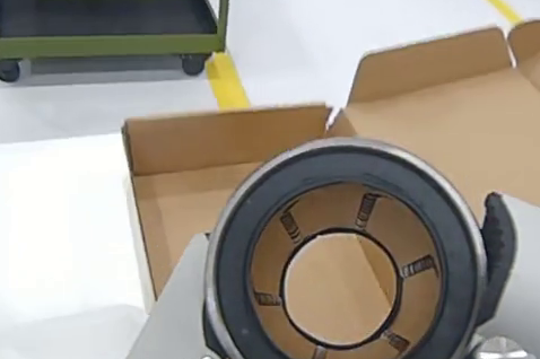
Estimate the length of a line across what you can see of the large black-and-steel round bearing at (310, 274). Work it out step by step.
True span ≈ 5.1 cm
Endpoints: (207, 260), (481, 299)
Apparent span = √((481 - 207)² + (299 - 260)²) = 277 px
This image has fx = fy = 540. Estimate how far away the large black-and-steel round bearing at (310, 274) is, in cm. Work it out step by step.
Depth = focal length × true span / apparent span = 540 × 5.1 / 277 = 9.9 cm
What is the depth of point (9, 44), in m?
1.388
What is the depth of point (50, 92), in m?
1.476
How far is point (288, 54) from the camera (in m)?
1.758
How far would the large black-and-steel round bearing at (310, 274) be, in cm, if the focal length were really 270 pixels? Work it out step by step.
Depth = focal length × true span / apparent span = 270 × 5.1 / 277 = 5.0 cm
